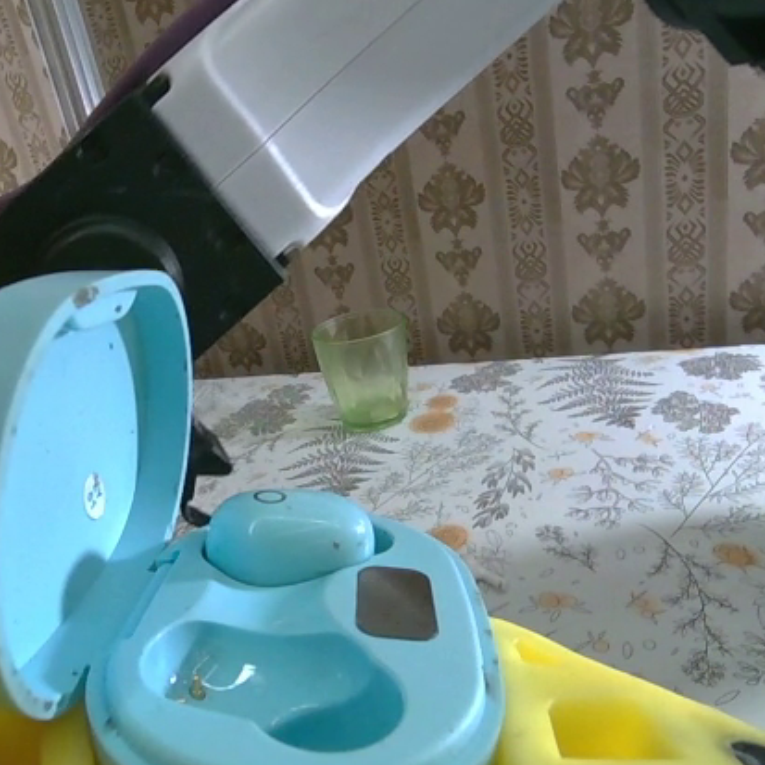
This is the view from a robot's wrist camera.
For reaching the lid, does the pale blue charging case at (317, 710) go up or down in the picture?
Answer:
up
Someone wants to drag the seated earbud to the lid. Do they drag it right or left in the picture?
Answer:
left
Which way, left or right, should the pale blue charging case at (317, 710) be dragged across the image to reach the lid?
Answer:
left
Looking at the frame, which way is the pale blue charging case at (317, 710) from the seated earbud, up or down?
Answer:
down
